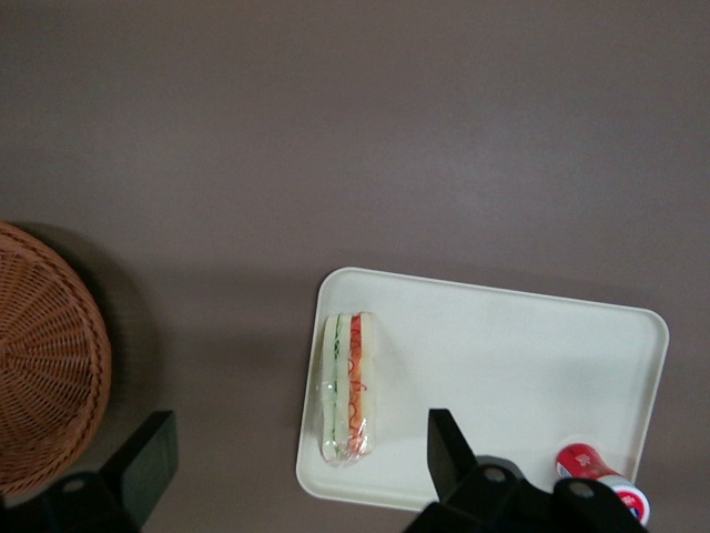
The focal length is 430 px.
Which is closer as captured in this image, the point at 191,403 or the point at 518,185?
the point at 518,185

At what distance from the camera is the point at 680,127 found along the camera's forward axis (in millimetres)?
440

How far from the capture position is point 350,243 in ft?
1.507

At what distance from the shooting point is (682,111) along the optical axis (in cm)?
43.9

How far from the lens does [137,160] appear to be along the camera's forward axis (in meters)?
0.452

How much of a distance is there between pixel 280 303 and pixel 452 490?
0.371 meters

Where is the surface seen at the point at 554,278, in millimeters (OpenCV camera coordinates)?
(211, 6, 461)

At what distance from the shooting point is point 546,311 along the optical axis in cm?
46.4

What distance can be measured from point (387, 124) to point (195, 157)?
0.668 ft

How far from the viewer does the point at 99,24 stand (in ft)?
1.430

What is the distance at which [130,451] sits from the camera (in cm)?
11.7

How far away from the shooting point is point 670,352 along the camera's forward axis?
46.9 cm

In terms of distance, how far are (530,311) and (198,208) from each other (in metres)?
0.374

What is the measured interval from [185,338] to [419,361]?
0.260 meters

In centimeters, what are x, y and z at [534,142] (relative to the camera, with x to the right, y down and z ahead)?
(18.3, -13.4, 44.4)

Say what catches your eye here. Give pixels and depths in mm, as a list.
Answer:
- basket (51, 355): 464 mm

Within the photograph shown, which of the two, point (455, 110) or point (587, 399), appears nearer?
point (455, 110)

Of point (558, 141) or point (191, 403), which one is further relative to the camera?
point (191, 403)
